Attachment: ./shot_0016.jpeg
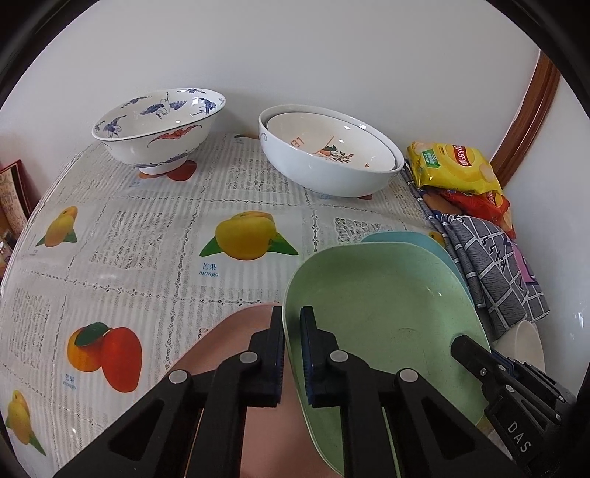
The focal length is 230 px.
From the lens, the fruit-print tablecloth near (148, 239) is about 18.8 cm away.
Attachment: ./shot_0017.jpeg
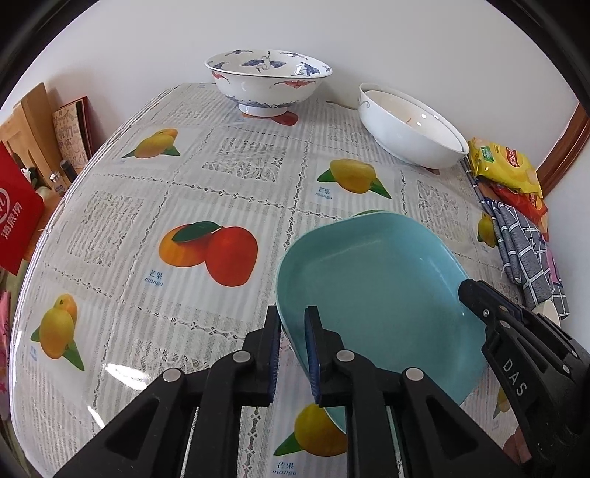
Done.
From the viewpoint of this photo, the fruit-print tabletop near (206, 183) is 20.3 cm away.
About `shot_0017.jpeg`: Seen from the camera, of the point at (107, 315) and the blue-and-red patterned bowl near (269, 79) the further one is the blue-and-red patterned bowl near (269, 79).
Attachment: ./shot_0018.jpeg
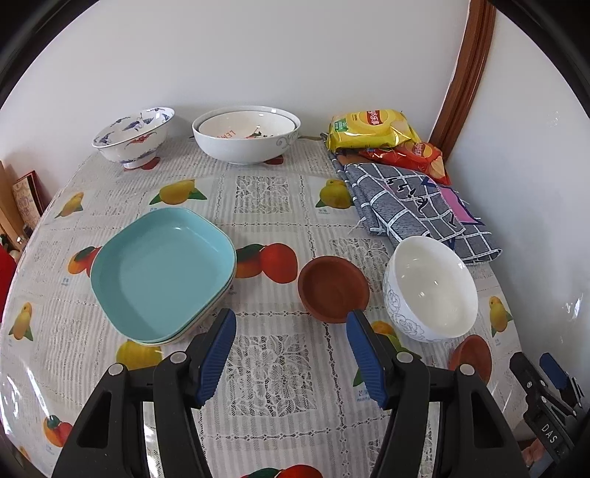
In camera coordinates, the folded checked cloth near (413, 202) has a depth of 32.0 cm.
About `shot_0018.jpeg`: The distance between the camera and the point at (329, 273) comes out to 22.8 cm.
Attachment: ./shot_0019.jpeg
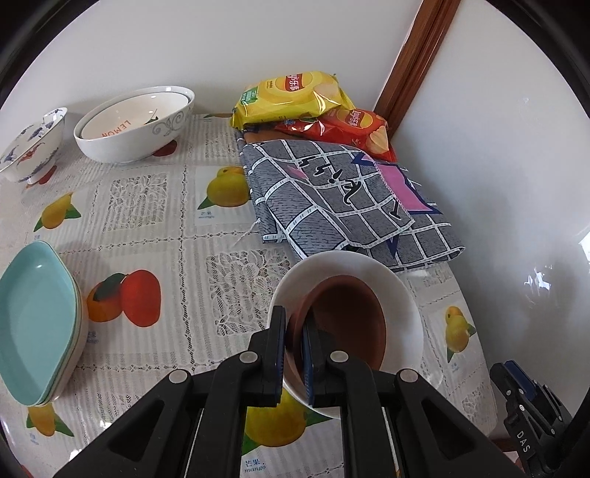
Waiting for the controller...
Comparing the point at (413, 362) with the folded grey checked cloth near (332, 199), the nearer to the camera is the point at (413, 362).
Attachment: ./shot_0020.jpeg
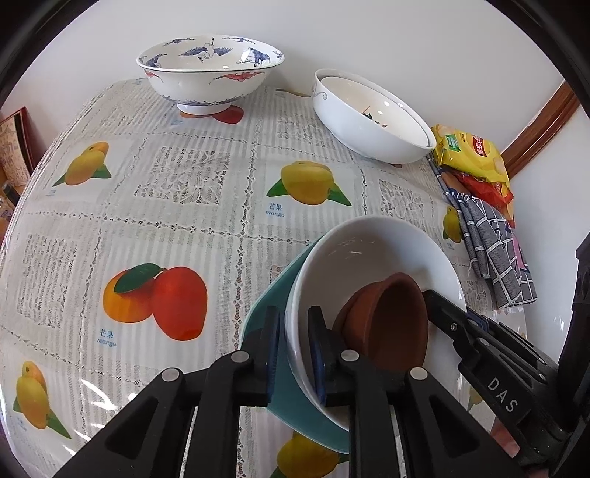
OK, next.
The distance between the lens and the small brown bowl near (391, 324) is 11.8 cm.
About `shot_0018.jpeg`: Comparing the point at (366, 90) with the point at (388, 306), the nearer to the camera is the point at (388, 306).
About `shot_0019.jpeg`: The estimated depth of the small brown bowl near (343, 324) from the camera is 12.5 cm.
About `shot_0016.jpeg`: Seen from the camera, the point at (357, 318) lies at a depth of 14.1 cm.
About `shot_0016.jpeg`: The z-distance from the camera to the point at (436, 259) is 15.1 cm.
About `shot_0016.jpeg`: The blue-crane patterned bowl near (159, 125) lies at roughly 26.3 cm from the camera.
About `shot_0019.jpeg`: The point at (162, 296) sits 17.2 cm from the camera.
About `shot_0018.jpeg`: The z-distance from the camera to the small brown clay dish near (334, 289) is 22.2 cm.
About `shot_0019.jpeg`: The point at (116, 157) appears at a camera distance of 20.5 cm.
